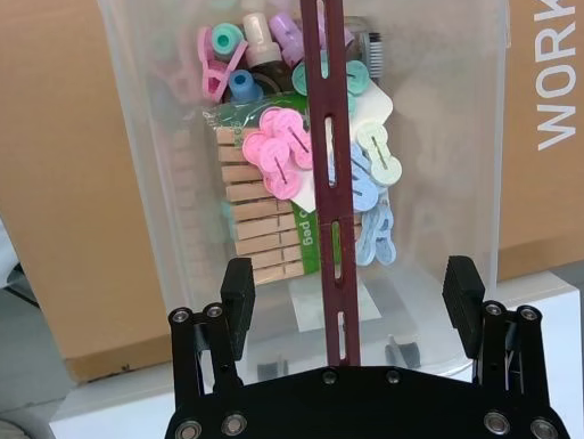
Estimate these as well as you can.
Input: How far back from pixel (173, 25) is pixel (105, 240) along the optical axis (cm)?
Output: approx. 7.0 cm
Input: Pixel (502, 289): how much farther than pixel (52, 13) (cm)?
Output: approx. 8.7 cm
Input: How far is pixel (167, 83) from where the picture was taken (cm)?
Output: approx. 34.2 cm
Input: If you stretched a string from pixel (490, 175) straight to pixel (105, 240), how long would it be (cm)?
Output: approx. 31.5 cm
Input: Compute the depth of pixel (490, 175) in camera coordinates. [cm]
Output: approx. 24.6 cm
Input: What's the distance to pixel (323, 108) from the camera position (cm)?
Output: approx. 20.3 cm
